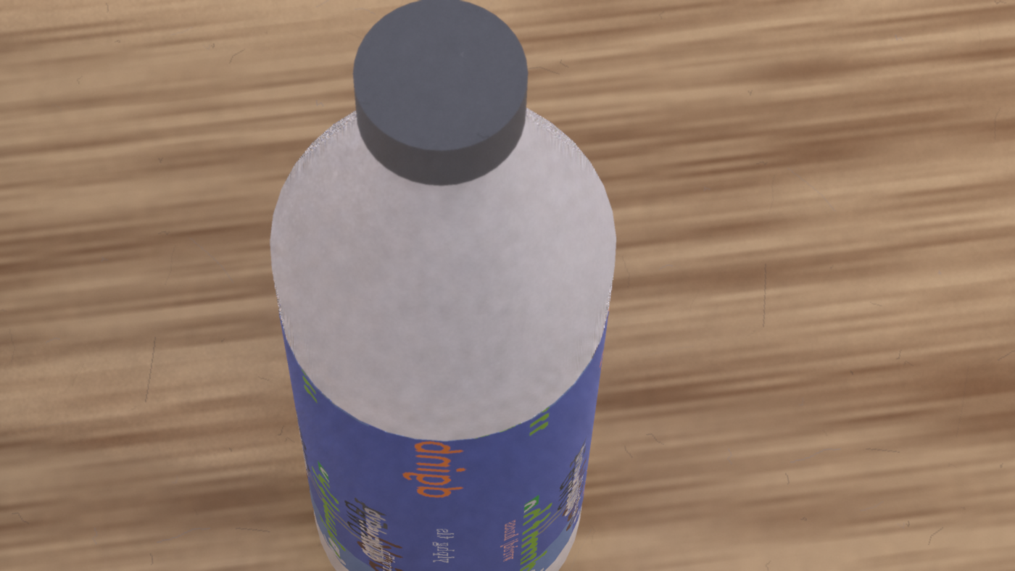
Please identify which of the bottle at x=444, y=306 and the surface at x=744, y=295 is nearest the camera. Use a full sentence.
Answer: Comparing the bottle at x=444, y=306 and the surface at x=744, y=295, the smaller distance from the camera belongs to the bottle at x=444, y=306.
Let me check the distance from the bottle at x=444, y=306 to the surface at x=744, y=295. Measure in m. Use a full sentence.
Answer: The distance from the bottle at x=444, y=306 to the surface at x=744, y=295 is 0.205 meters.
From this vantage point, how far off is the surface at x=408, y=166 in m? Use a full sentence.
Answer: The range from the camera to the surface at x=408, y=166 is 0.406 meters.
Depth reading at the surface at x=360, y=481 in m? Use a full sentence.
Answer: The distance between the lens and the surface at x=360, y=481 is 0.506 meters.
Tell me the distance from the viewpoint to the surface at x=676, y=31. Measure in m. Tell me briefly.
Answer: The depth of the surface at x=676, y=31 is 0.660 meters.
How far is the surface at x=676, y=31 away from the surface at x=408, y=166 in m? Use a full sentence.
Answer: A straight line from the surface at x=676, y=31 to the surface at x=408, y=166 would be 0.266 meters long.
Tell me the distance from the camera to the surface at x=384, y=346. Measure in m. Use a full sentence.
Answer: The range from the camera to the surface at x=384, y=346 is 0.444 meters.
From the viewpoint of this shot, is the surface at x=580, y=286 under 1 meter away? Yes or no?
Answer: Yes
